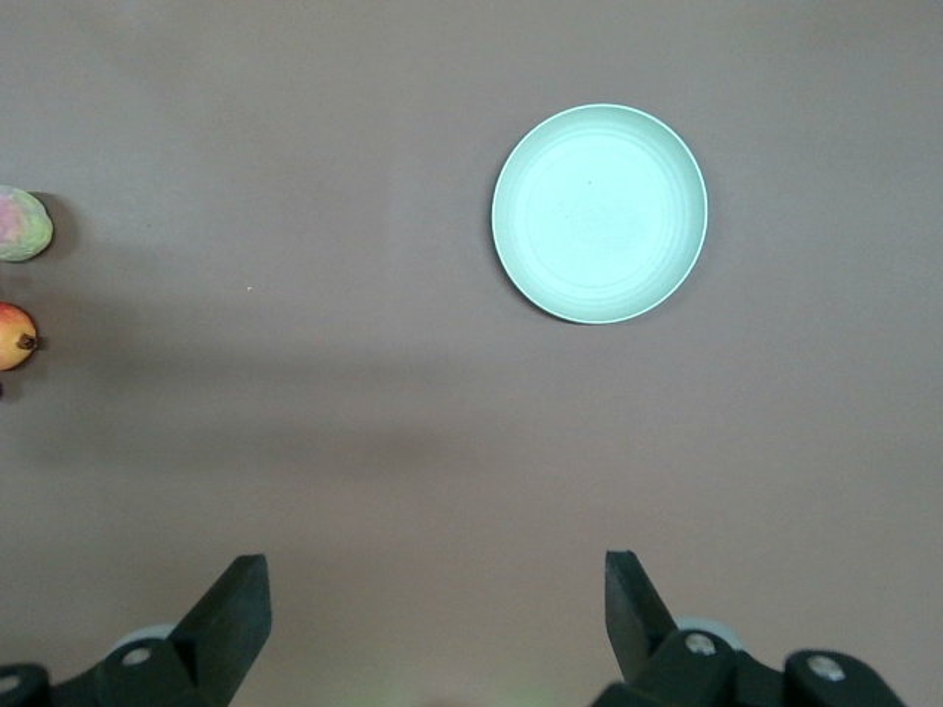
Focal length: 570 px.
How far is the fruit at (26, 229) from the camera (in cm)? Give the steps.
True size ≈ 6.7 cm
Edges: (26, 193), (26, 258)
Size in pixels = 258 - 193 = 65 px
Depth = focal length * true size / size in pixels = 570 * 6.7 / 65 = 58.8 cm
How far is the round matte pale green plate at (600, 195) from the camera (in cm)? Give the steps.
True size ≈ 22.3 cm
Edges: (599, 105), (599, 323)
Size in pixels = 323 - 105 = 218 px
Depth = focal length * true size / size in pixels = 570 * 22.3 / 218 = 58.3 cm
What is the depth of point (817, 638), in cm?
66.3
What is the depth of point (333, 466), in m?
0.655
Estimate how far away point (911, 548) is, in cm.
64.8
